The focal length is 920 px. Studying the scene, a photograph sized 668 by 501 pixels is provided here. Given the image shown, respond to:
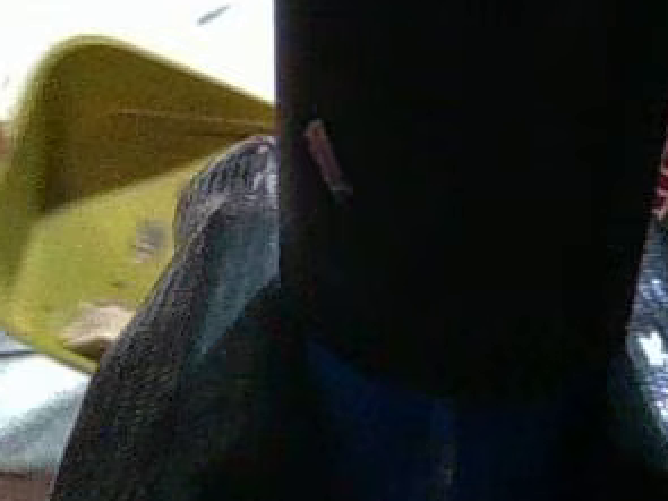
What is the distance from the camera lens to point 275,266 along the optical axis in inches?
2.68

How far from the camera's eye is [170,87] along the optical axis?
722 mm

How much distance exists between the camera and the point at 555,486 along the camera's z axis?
6.7 cm

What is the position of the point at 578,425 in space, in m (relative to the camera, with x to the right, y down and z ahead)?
(0.017, 0.012, 0.064)

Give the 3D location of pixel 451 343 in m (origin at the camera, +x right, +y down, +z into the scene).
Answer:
(0.007, 0.006, 0.058)

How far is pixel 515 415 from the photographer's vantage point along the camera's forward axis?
61 mm

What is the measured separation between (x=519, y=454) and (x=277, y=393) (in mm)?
17

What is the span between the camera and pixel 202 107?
73.4 cm

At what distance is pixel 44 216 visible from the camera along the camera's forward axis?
2.403 feet

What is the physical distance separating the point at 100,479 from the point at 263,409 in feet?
0.036

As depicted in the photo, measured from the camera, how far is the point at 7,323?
25.00 inches

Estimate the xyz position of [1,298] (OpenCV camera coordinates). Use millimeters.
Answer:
(-232, 33, 645)

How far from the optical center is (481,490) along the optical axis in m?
0.065

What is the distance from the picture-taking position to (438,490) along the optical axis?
6.5cm

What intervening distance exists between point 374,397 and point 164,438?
0.014 m

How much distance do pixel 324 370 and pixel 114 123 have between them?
27.61 inches
